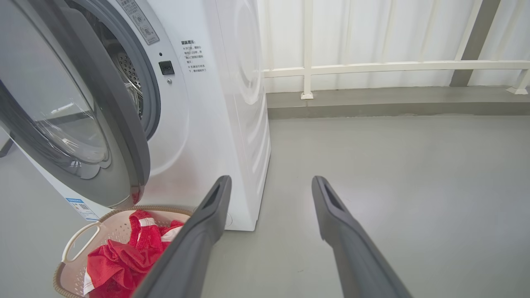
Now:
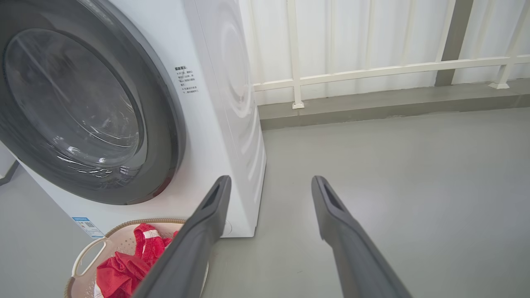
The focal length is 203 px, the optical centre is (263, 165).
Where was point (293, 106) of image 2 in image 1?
[301, 96]
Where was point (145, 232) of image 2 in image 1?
[140, 220]
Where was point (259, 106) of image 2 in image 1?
[267, 94]
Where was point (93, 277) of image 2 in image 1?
[84, 264]
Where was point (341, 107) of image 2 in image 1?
[351, 101]
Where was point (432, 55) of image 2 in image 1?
[452, 53]
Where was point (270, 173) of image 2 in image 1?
[273, 165]
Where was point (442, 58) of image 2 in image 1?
[462, 57]
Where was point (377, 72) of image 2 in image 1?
[392, 66]
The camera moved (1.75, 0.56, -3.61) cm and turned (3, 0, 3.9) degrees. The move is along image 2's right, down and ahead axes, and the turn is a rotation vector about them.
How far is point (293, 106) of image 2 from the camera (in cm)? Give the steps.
Match in image 1: (301, 96)
Lens distortion: small
Without the rotation = (301, 96) rotated by (-3, 0, -3.9) degrees = (296, 105)
Shift in x = 296 − 293 = 3 px, too small to triangulate
Depth by eye ≈ 135.7 cm
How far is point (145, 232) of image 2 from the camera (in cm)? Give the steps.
Match in image 1: (140, 220)
Lens distortion: small
Without the rotation = (140, 220) rotated by (-3, 0, -3.9) degrees = (142, 240)
Shift in y = 240 − 232 = 8 px, too small to triangulate
Depth by eye ≈ 54.3 cm
